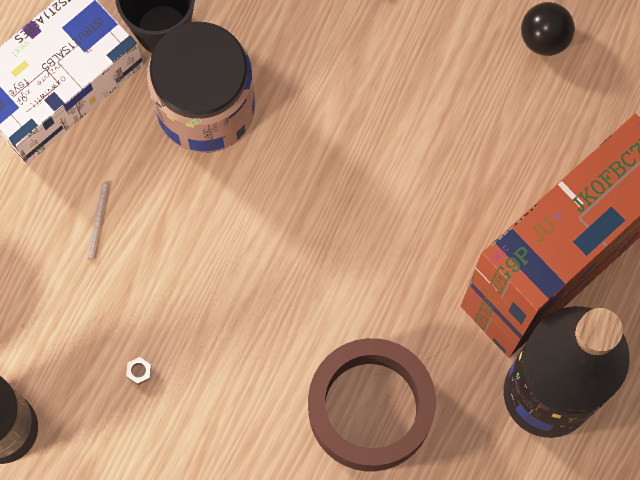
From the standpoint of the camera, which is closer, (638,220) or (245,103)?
(638,220)

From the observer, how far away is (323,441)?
1.56 meters

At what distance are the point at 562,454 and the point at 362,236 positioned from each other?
247 mm

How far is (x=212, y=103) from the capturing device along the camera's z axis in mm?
1560

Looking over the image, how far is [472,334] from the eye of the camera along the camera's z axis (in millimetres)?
1632

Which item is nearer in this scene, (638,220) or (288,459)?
(638,220)

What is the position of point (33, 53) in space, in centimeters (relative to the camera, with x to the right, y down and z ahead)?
(-23.8, -15.5, 162.0)

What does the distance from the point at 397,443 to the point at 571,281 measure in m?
0.22

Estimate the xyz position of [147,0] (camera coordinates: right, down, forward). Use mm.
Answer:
(-148, -206, 1673)

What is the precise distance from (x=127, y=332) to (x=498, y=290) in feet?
1.11

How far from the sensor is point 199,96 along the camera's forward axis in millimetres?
1561

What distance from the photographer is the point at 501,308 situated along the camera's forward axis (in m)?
1.51

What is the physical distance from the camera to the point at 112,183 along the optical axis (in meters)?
1.66

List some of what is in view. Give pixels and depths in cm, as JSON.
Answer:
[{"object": "box", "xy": [559, 243], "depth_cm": 142.9}, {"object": "nut", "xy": [133, 365], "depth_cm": 161.8}]

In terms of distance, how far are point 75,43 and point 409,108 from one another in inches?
11.43

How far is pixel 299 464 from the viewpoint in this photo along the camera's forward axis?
5.276 ft

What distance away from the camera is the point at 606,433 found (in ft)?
5.30

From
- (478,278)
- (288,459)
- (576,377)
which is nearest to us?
(576,377)
